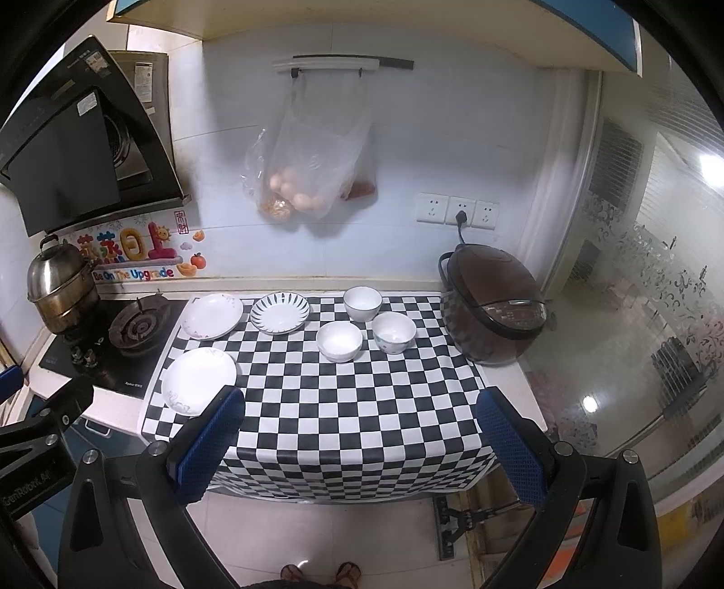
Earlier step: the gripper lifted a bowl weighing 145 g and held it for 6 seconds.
Between pixel (432, 255) and pixel (496, 253), which is nearer the lens?
pixel (496, 253)
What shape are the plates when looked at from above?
The plates are round.
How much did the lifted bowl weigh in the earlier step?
The bowl weighed 145 g.
how about the checkered cloth near (344, 408), is it farther than 800 mm from the camera
No.
What's the straight distance from pixel (432, 255) over to the checkered cloth near (344, 408)? Give it in millimetres.
565
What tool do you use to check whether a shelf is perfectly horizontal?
A spirit level
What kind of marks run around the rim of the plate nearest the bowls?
Its rim has short dark stripes pointing outward from the middle.
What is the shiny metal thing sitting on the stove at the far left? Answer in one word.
Pot
